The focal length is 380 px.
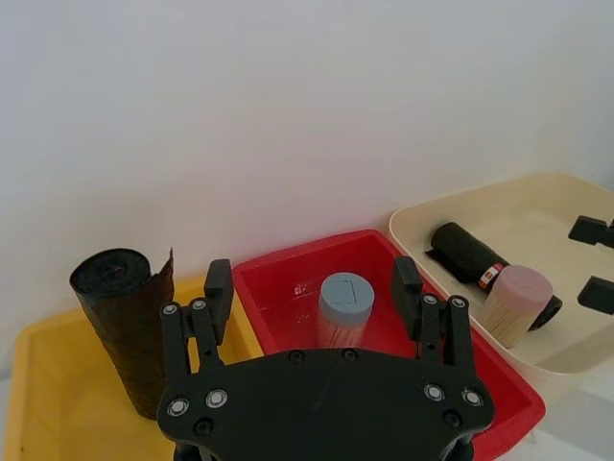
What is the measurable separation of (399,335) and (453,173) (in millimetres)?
230

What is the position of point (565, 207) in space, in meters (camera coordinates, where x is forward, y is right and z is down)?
(0.596, 0.414, -0.039)

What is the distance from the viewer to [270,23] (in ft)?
0.966

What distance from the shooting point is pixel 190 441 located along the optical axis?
0.309 ft

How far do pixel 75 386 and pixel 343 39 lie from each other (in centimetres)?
39.8

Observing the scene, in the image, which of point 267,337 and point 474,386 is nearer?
point 474,386

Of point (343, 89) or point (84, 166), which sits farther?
point (343, 89)

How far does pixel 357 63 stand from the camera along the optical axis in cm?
35.0

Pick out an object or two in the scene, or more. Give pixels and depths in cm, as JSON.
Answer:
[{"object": "garbage bag", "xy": [466, 254], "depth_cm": 49.9}, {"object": "pink-lidded jar", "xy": [518, 303], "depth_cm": 38.8}, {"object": "beige tray", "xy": [537, 196], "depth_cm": 60.8}]

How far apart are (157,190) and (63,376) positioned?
0.199 metres

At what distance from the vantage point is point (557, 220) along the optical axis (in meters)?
0.608

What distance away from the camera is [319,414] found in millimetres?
99

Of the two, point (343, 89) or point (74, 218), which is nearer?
point (74, 218)

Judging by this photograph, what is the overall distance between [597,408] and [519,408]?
160 millimetres

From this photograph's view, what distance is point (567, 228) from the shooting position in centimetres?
59.4

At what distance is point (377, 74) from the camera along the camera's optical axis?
367 mm

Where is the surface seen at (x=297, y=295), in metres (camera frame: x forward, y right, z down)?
(0.456, -0.010, 0.076)

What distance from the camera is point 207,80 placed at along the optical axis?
293mm
